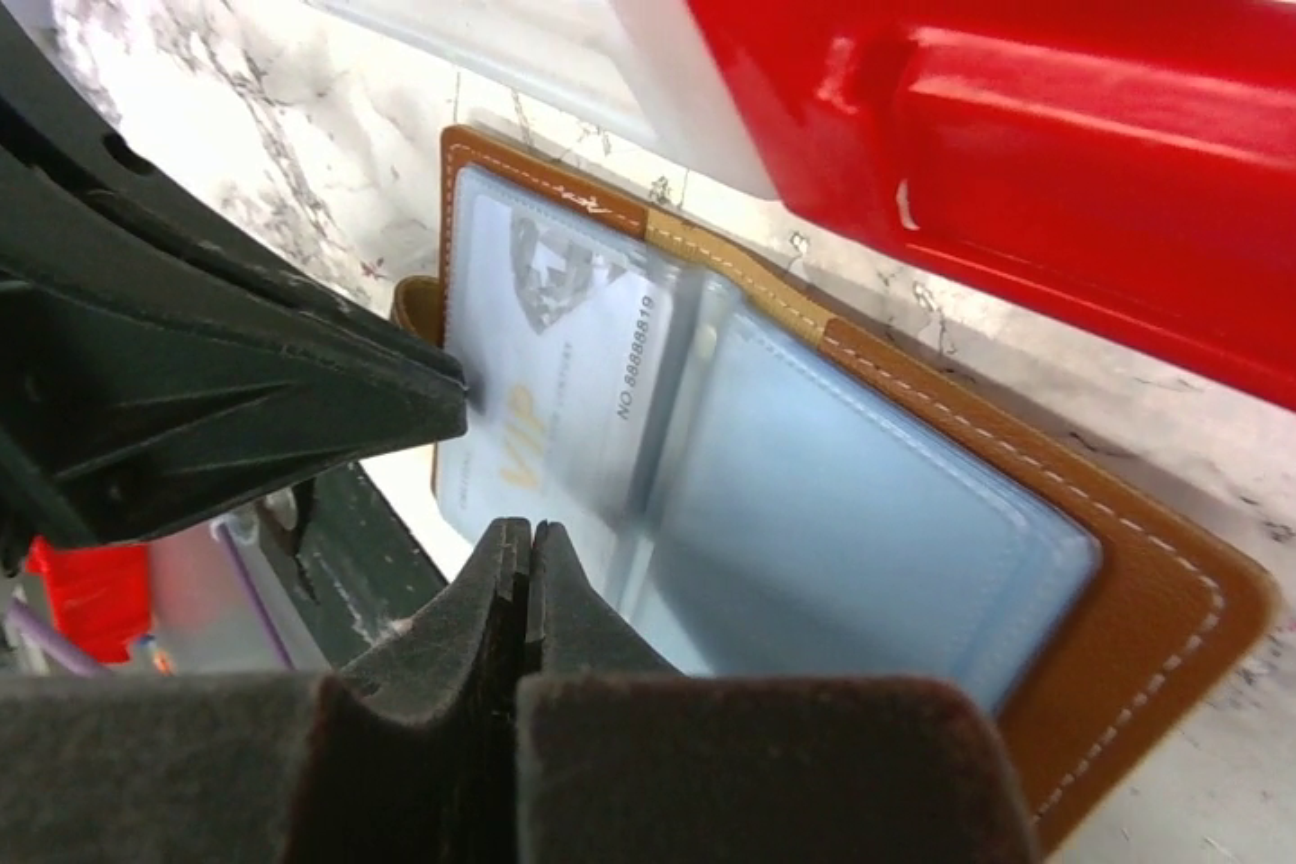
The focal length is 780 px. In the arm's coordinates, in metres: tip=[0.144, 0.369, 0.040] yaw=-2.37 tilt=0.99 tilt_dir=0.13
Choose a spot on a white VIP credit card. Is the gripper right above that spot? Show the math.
White VIP credit card: at (560, 288)
Spot straight below the gripper: (597, 512)
Error right in the picture ≈ -0.008 m
Error up in the picture ≈ 0.044 m
Picture right, in the arm's axes = (cos(yaw), sin(yaw)) = (cos(-2.37), sin(-2.37)) = (-0.717, -0.697)
Picture up, in the arm's axes = (-sin(yaw), cos(yaw)) = (0.697, -0.717)
Move = error right × picture right + error up × picture up = -0.008 × (-0.717, -0.697) + 0.044 × (0.697, -0.717) = (0.036, -0.026) m
Target = tip + move = (0.144, 0.369) + (0.036, -0.026) = (0.180, 0.343) m
Length of the move = √(0.036² + (-0.026)²) = 0.044 m
Lined up (within 0.02 m)? 0.044 ≥ 0.02, so no
